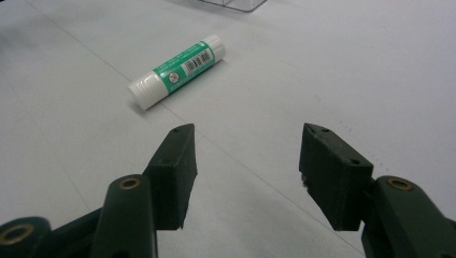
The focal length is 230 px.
the glue stick seen at (167, 77) real width ... 0.023 metres
the white cap seen at (147, 88) width, estimated ... 0.026 metres
the glue stick seen at (167, 77) span ... 0.095 metres
